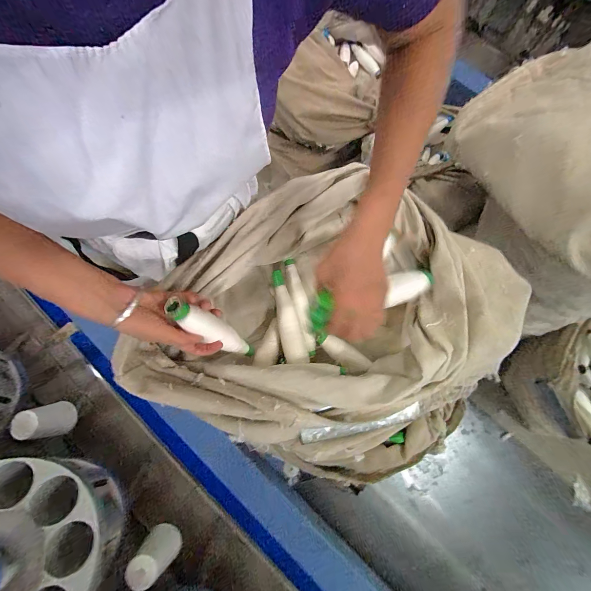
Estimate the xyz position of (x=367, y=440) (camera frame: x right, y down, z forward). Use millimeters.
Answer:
(116, 232, 450)

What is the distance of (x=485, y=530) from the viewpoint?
0.938m

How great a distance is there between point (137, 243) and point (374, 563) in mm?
1122

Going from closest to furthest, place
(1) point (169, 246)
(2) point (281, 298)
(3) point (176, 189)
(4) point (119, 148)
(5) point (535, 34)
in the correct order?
(4) point (119, 148)
(3) point (176, 189)
(1) point (169, 246)
(2) point (281, 298)
(5) point (535, 34)

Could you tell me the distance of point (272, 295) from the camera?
53.2 centimetres

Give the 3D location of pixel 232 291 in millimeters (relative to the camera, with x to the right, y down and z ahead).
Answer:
(-120, -8, 533)

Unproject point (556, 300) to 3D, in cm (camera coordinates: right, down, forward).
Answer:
(60.6, 1.2, 64.9)

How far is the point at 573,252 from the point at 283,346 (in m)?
0.579

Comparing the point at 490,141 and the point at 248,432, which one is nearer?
the point at 248,432

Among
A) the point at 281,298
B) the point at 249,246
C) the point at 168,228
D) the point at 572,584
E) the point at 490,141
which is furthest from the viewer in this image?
the point at 572,584

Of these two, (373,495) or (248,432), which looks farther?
(373,495)

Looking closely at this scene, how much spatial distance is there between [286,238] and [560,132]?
0.578 meters

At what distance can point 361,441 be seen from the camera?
447 millimetres

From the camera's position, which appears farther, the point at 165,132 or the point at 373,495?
the point at 373,495

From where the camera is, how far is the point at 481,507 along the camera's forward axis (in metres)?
0.973

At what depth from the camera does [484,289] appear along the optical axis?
1.530 ft

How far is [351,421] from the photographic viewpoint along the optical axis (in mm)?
416

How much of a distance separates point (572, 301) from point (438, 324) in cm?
39.8

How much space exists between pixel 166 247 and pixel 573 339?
1131 millimetres

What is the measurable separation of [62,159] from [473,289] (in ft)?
1.738

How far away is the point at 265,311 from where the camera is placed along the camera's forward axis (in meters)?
0.531

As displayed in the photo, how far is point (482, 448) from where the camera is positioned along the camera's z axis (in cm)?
104.8

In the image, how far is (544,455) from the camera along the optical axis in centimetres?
102.7
